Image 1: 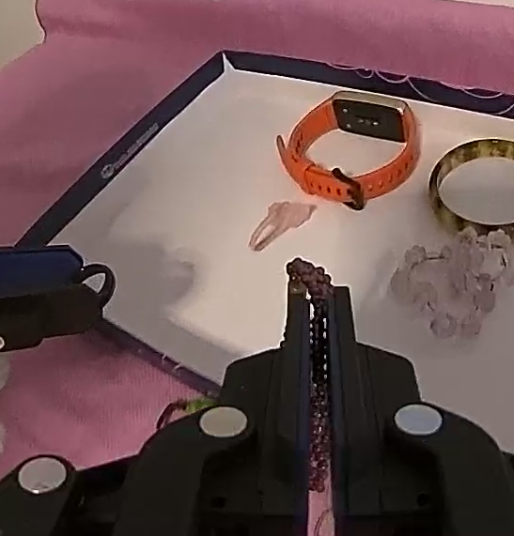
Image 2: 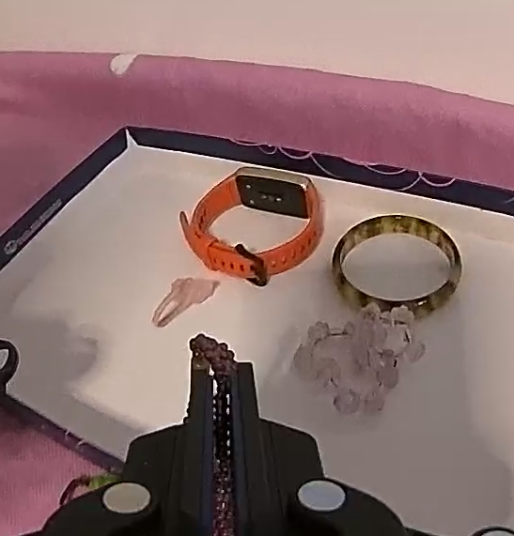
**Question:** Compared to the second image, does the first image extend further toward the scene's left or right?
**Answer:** left

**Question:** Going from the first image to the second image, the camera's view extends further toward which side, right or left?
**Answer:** right

